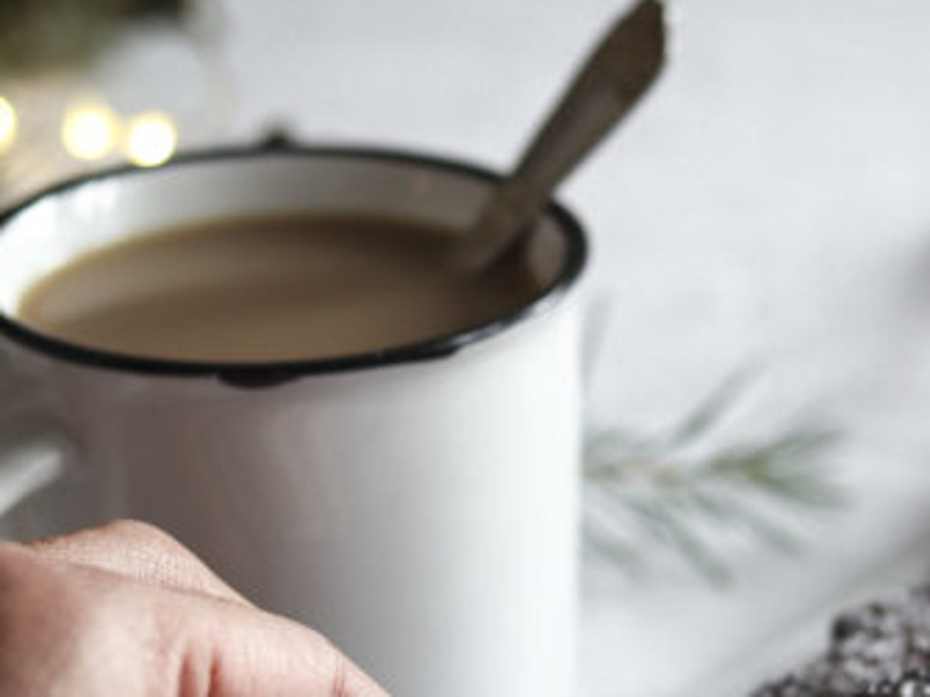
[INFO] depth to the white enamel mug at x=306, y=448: 41 centimeters.
